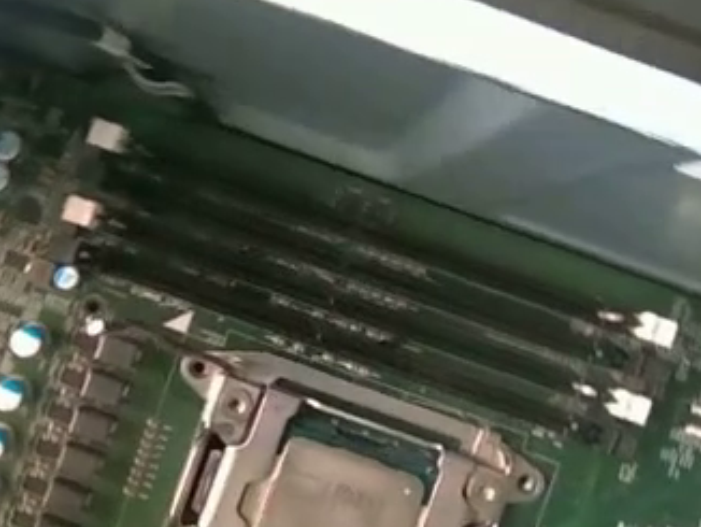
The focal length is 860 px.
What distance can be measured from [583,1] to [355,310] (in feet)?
0.500

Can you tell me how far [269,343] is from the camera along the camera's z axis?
0.752ft

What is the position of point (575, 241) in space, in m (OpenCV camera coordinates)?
(0.058, -0.006, 0.230)

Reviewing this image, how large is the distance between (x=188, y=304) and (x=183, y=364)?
0.016 m

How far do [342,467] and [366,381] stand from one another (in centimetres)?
2.4

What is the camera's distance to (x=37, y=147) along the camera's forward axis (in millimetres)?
222

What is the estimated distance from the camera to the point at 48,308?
22.2 centimetres

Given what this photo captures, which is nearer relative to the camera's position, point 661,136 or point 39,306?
point 661,136

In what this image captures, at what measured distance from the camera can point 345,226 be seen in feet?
0.757

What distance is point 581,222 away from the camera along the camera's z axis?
206 mm

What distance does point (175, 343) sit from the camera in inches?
8.90

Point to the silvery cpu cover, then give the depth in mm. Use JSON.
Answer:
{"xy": [216, 469], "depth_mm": 223}

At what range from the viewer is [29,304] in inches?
8.70

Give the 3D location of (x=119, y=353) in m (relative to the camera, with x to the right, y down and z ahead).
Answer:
(-0.060, 0.024, 0.217)

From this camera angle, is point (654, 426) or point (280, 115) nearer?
point (280, 115)

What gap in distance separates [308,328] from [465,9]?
0.153 meters

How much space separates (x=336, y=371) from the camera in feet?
0.759
